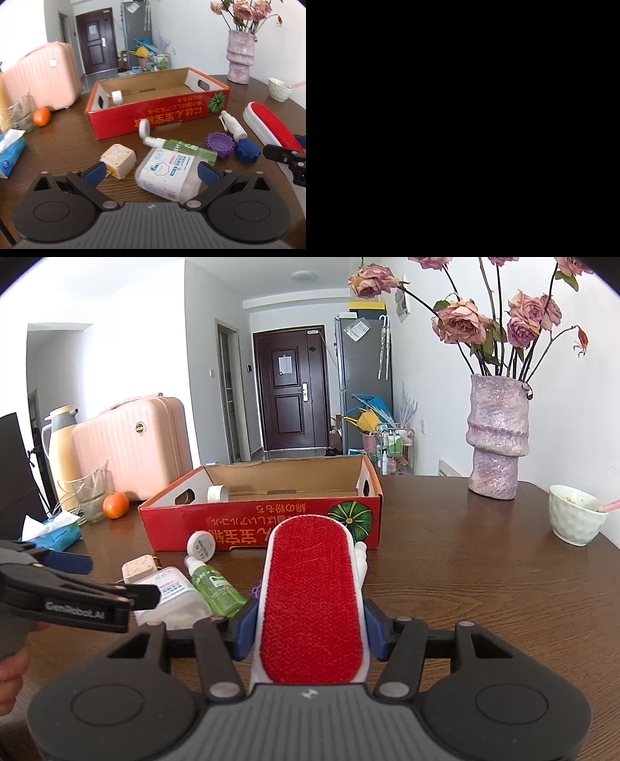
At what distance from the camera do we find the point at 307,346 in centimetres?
394.6

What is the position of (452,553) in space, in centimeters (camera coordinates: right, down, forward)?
(18.0, 2.0, 33.6)

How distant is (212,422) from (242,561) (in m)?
3.178

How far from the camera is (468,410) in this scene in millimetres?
999

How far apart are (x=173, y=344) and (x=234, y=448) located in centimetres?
177.8

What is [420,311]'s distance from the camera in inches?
51.75

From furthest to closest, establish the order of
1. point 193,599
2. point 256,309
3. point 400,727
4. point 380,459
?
point 256,309, point 380,459, point 193,599, point 400,727

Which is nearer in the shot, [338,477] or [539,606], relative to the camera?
[539,606]

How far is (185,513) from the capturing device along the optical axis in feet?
1.149

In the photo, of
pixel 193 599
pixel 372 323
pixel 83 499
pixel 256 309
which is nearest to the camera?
pixel 193 599

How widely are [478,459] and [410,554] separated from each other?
313 millimetres

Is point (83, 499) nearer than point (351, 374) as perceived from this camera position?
Yes

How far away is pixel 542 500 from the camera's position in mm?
479

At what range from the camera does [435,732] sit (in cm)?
4.1

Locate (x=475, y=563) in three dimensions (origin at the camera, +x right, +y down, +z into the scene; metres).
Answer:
(0.199, 0.032, 0.309)

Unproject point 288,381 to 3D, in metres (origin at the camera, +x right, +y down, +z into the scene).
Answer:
(-0.382, -2.579, 4.266)

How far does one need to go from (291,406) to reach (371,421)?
8.081 ft

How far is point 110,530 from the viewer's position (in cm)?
48.5

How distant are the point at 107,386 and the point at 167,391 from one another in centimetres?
90.1

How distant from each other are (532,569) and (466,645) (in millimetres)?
314

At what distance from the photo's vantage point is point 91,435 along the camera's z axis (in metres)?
0.509

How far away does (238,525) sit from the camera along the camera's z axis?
35.3 centimetres

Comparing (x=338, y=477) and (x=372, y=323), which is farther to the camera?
(x=372, y=323)
